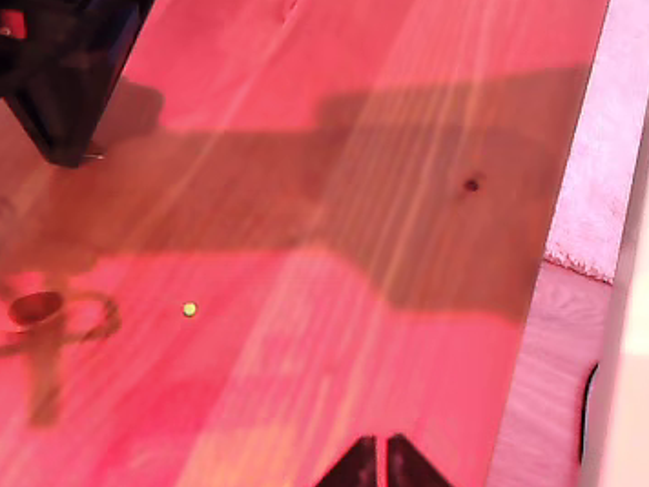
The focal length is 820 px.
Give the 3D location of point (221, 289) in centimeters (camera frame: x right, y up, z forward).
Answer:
(-3.4, -1.5, 27.5)

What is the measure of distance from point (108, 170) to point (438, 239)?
12.1cm

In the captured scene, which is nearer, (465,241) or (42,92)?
(42,92)

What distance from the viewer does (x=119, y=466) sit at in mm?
236

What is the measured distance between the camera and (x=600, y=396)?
270 millimetres

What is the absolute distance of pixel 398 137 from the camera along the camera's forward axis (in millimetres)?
330

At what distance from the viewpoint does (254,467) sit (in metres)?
0.242

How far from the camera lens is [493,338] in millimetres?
282

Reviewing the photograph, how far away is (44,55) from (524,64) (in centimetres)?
22.4

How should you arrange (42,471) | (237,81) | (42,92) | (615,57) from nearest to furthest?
1. (42,471)
2. (42,92)
3. (237,81)
4. (615,57)

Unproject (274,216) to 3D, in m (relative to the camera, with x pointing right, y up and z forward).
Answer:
(-0.018, 0.010, 0.297)

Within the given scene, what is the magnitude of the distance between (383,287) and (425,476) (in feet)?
0.577

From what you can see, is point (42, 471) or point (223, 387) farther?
point (223, 387)

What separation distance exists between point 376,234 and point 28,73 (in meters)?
0.132

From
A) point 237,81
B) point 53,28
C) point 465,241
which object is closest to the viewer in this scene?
point 53,28

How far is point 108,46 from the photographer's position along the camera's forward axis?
225 millimetres

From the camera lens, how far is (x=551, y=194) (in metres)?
0.326

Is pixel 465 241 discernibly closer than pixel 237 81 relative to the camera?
Yes

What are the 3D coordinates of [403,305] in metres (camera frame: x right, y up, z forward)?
(0.027, -0.021, 0.284)

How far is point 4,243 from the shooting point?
0.891 feet

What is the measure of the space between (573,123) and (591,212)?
115.4 cm

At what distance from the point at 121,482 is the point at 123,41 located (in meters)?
0.124

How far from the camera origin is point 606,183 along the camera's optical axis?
1495 millimetres
